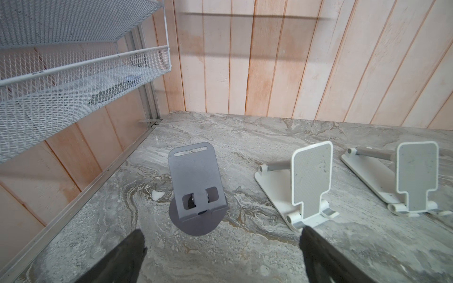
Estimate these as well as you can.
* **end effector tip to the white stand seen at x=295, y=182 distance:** 0.131 meters
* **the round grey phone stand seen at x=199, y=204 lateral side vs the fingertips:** left
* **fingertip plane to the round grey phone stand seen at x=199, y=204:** 0.080 meters
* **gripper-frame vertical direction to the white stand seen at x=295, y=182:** down
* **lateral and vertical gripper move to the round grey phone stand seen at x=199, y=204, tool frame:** left 0.026 meters; down 0.057 meters
